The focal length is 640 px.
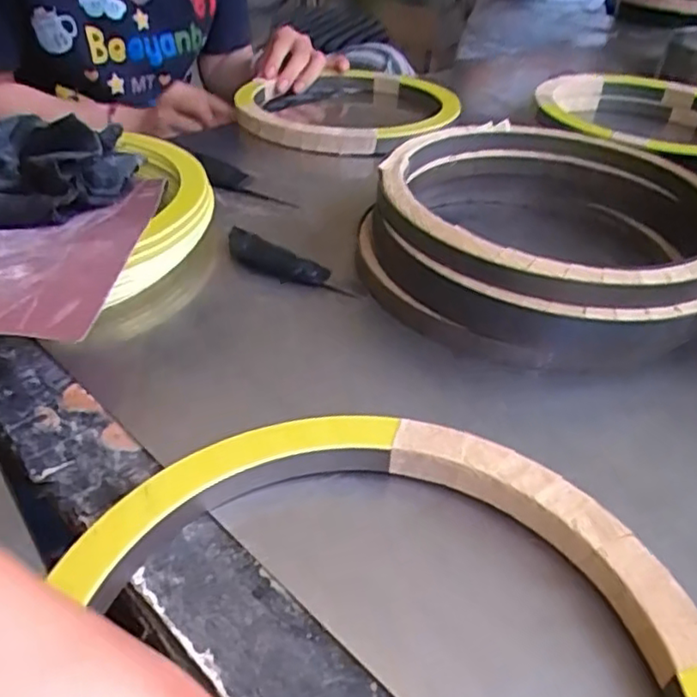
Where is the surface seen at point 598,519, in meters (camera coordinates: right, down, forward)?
(0.096, 0.066, 0.244)

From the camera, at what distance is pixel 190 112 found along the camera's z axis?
2.213ft

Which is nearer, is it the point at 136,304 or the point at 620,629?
the point at 620,629

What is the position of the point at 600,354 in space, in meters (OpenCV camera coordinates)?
(0.133, 0.003, 0.337)

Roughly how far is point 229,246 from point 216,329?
7.5cm

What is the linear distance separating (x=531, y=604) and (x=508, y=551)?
0.023 meters

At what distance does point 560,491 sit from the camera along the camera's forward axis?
25.6 centimetres

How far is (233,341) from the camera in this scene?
375mm

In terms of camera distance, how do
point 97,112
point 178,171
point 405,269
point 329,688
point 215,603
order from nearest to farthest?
point 329,688 → point 215,603 → point 405,269 → point 178,171 → point 97,112

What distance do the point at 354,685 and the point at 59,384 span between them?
0.204 m

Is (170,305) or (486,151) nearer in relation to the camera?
(170,305)

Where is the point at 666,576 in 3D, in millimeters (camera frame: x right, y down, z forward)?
(113, 81, 226)

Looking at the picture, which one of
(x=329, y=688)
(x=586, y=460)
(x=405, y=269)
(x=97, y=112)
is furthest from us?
(x=97, y=112)

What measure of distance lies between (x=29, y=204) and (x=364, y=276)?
0.704ft

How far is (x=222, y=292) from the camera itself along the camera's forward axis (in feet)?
1.335

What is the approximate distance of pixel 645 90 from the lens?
2.315 feet

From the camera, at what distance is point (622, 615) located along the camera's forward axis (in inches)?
8.77

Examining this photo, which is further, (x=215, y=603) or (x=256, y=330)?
(x=256, y=330)

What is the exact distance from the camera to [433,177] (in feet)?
1.536

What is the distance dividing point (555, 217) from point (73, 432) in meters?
0.410

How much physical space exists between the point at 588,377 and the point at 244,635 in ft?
0.719

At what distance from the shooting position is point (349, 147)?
566 millimetres

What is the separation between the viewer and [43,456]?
280 millimetres
